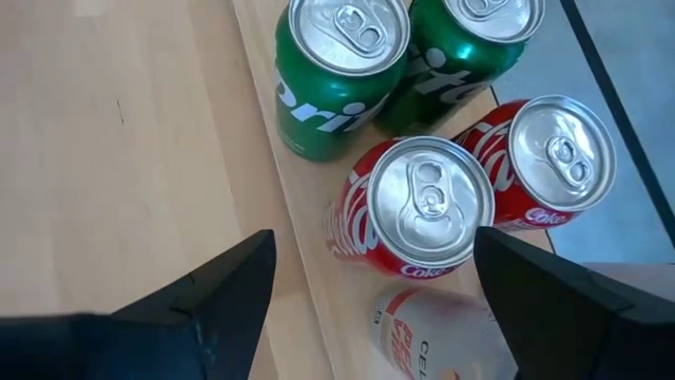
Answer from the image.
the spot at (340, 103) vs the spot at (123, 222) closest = the spot at (340, 103)
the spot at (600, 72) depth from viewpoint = 151.6 centimetres
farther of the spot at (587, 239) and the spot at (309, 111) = the spot at (587, 239)
